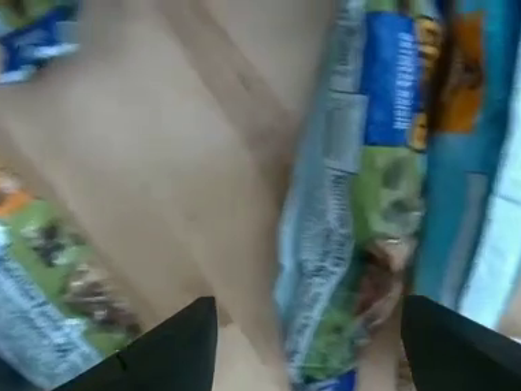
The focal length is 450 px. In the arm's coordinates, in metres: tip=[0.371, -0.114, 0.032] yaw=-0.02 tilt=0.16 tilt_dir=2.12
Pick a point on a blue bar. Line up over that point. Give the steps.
Blue bar: at (486, 151)
Going straight down, the gripper lands at: (320, 295)
Gap right in the image ≈ 0.039 m
Gap up in the image ≈ 0.040 m
Image right, in the arm's axes = (cos(yaw), sin(yaw)) = (cos(-0.02), sin(-0.02)) = (1.000, -0.020)
Image up, in the arm's axes = (-sin(yaw), cos(yaw)) = (0.020, 1.000)
Move = gap right * image right + gap up * image up = 0.039 * (1.000, -0.020) + 0.040 * (0.020, 1.000) = (0.040, 0.039) m
Target = tip + move = (0.371, -0.114) + (0.040, 0.039) = (0.411, -0.075) m
Length of the move = sqrt(0.040^2 + 0.039^2) = 0.056 m
Lined up to begin with (within 0.02 m)? 0.056 >= 0.02, so no
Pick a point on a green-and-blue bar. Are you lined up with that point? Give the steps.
Green-and-blue bar: at (369, 205)
Going straight down, the gripper lands at: (320, 295)
Gap right in the image ≈ 0.012 m
Gap up in the image ≈ 0.026 m
Image right, in the arm's axes = (cos(yaw), sin(yaw)) = (cos(-0.02), sin(-0.02)) = (1.000, -0.020)
Image up, in the arm's axes = (-sin(yaw), cos(yaw)) = (0.020, 1.000)
Move = gap right * image right + gap up * image up = 0.012 * (1.000, -0.020) + 0.026 * (0.020, 1.000) = (0.013, 0.026) m
Target = tip + move = (0.371, -0.114) + (0.013, 0.026) = (0.384, -0.088) m
Length of the move = sqrt(0.013^2 + 0.026^2) = 0.029 m
Lined up (within 0.02 m)? 0.029 >= 0.02, so no
